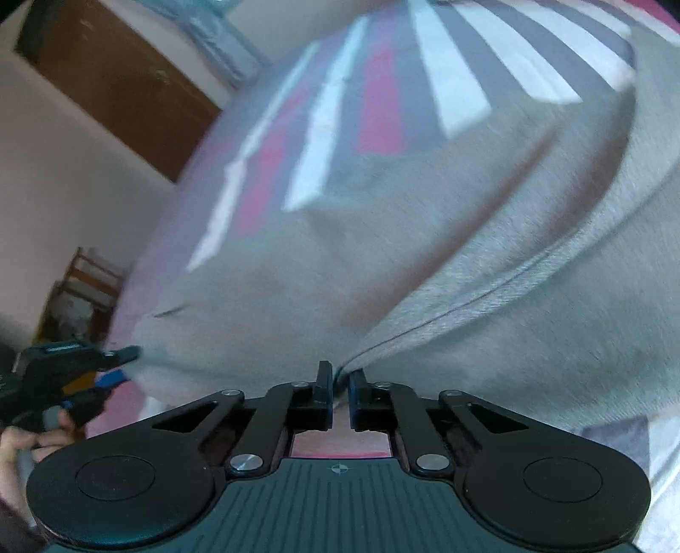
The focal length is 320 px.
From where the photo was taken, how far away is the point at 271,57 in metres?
1.327

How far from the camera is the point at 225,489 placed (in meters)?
0.050

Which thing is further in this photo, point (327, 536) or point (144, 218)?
point (144, 218)

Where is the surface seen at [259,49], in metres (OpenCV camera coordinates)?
(-0.431, -1.320, 1.271)

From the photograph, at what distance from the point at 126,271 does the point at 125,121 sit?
1.136 meters

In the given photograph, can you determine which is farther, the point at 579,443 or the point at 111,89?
the point at 111,89

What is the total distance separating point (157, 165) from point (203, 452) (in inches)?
106.49

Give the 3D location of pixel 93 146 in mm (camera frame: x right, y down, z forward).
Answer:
(-1808, -1104, 1601)

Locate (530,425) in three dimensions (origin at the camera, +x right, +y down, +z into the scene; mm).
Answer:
(48, 32, 65)

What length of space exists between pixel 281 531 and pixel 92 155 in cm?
259.6

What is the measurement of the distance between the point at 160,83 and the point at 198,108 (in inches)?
13.27

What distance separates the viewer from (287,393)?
0.298 feet

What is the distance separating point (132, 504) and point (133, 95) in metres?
2.436

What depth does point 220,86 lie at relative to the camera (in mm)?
1489

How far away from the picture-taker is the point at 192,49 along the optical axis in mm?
1260

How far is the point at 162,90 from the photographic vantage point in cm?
147.9

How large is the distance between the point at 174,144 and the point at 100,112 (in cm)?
74.4

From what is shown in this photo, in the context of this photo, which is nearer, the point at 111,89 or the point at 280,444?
the point at 280,444

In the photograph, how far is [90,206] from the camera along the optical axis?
1.600 m

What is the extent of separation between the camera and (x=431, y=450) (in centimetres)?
6.1

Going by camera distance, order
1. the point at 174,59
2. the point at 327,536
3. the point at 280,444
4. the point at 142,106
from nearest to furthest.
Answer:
the point at 327,536 < the point at 280,444 < the point at 174,59 < the point at 142,106

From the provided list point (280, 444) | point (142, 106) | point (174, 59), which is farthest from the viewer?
point (142, 106)

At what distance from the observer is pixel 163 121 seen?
170.2 centimetres
